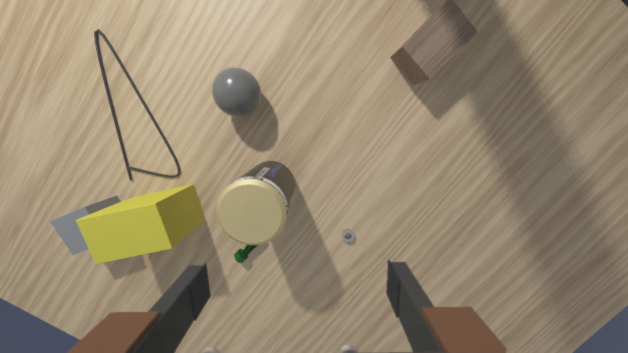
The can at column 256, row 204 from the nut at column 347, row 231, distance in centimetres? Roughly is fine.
About 17 cm.
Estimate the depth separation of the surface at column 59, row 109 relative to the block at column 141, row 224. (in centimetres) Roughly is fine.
About 6 cm.
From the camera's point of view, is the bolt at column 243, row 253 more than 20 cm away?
Yes.
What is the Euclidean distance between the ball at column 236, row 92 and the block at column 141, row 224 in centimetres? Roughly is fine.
About 18 cm.
